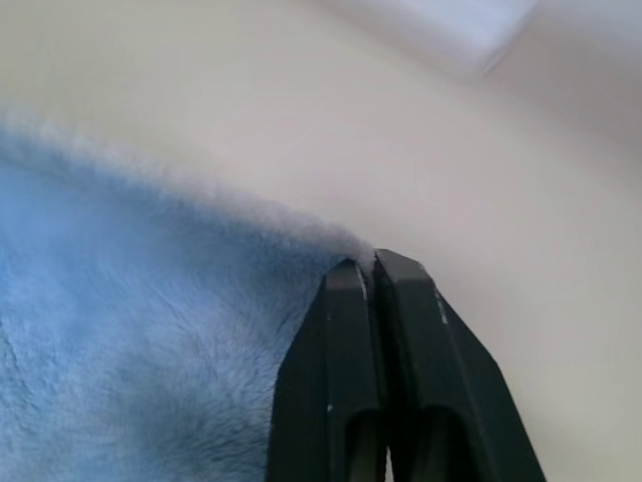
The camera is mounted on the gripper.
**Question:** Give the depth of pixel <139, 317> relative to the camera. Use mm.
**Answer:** 106 millimetres.

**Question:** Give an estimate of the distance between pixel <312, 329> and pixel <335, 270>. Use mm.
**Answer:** 20 millimetres.

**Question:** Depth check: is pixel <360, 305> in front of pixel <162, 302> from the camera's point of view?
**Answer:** Yep.

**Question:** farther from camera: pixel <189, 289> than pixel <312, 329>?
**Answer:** Yep.

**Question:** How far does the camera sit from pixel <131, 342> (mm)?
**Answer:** 107 millimetres.

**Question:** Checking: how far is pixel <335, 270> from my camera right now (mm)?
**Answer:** 89 millimetres.

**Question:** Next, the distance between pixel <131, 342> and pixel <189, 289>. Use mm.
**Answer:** 20 millimetres.

